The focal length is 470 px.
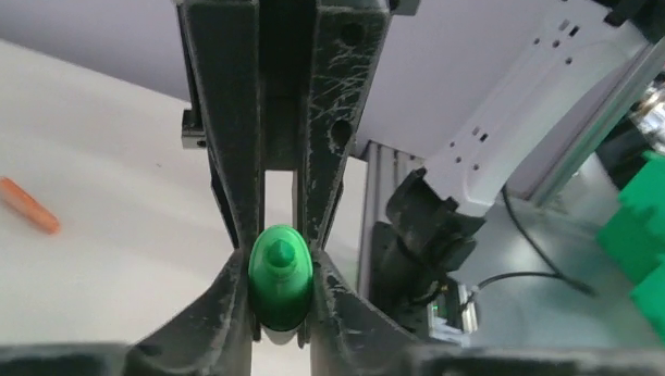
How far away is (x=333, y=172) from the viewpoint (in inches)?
6.45

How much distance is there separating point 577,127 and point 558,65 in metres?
0.395

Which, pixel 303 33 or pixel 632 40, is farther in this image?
pixel 632 40

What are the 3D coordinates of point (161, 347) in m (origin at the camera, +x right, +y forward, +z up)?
(-0.028, 0.073, -0.026)

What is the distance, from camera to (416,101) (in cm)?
76.8

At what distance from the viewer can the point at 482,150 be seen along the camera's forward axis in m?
0.440

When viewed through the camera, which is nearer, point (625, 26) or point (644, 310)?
point (625, 26)

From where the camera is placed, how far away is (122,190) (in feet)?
1.746

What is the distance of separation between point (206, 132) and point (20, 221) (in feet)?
1.341

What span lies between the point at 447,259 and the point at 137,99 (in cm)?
50.5

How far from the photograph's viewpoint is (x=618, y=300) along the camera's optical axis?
0.692m

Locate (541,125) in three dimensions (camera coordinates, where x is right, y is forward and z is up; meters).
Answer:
(0.178, 0.423, 0.054)

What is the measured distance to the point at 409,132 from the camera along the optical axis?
2.629ft

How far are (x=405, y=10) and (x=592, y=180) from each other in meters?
0.771

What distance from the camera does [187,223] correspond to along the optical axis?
0.527 m

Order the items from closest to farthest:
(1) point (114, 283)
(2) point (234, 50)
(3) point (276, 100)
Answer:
(2) point (234, 50) < (3) point (276, 100) < (1) point (114, 283)

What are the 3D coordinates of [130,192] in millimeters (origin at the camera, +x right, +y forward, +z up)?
(-241, 534, -6)

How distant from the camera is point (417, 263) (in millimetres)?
499

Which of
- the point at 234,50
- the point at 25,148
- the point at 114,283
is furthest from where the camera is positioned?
the point at 25,148

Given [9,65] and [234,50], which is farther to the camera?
[9,65]

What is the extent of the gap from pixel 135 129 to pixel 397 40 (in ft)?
1.324

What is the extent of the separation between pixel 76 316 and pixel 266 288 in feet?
1.190

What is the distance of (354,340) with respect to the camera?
7.8 cm
